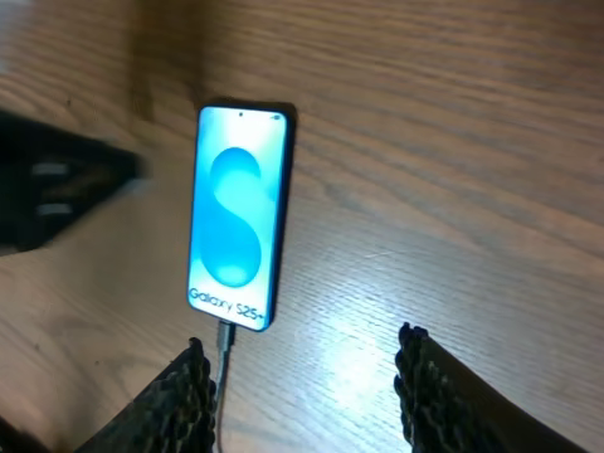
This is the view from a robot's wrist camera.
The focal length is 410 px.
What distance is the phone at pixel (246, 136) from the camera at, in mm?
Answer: 278
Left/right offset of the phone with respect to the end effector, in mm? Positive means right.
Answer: -32
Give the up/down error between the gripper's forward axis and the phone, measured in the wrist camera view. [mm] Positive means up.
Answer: 10
